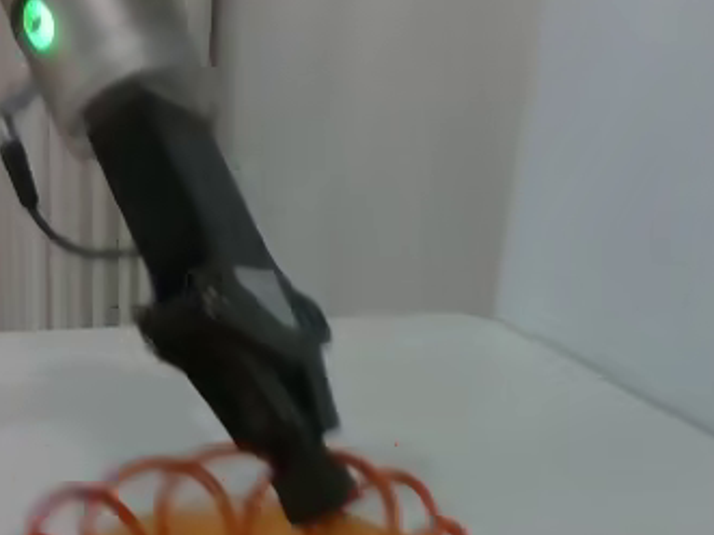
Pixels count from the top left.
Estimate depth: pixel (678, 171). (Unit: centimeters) ~73.3 centimeters
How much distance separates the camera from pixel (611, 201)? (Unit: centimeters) ~78.8 centimeters
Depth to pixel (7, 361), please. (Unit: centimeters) ~72.5 centimeters
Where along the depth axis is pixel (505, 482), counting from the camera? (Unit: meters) ~0.608 meters
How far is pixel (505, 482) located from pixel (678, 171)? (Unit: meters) ~0.223 meters
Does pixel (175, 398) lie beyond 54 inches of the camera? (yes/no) no
